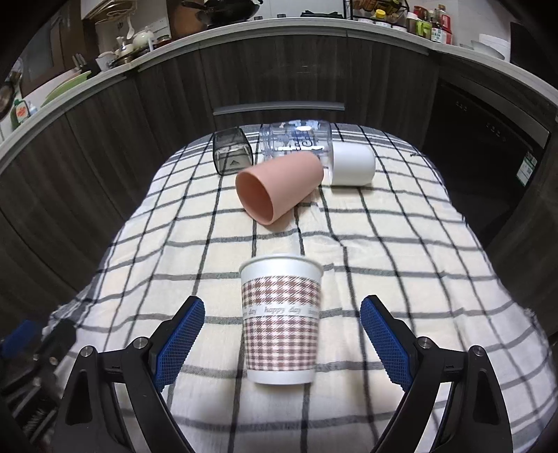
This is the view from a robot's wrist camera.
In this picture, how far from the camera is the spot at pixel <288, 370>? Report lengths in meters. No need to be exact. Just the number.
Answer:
0.13
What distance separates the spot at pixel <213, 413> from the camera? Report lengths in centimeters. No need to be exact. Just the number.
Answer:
13
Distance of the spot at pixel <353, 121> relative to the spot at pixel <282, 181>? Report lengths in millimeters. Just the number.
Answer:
787
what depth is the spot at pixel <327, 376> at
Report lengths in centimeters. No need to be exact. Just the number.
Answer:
15
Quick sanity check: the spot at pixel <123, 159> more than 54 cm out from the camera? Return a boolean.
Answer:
true
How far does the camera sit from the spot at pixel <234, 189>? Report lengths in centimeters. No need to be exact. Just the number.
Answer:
32
